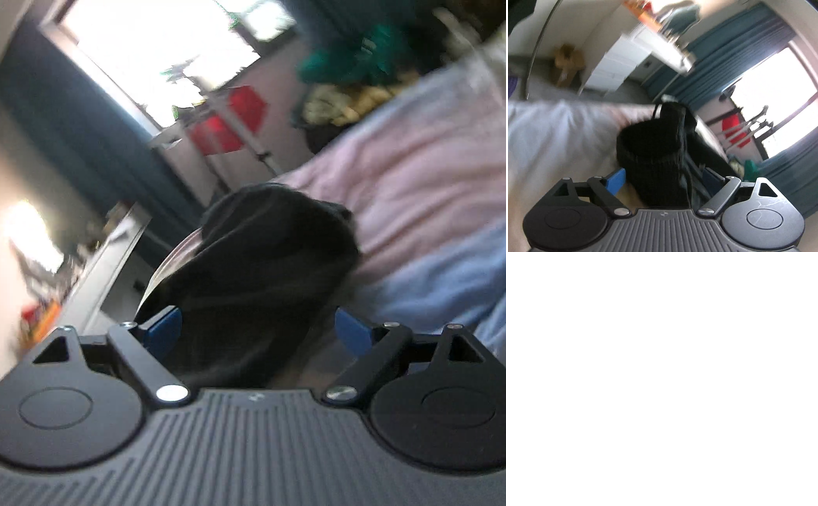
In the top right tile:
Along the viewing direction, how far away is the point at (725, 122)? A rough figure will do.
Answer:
~1.4 m
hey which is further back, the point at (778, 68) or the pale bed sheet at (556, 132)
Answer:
The point at (778, 68)
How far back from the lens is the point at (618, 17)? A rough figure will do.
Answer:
~0.8 m
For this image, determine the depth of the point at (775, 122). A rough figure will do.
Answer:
~1.6 m
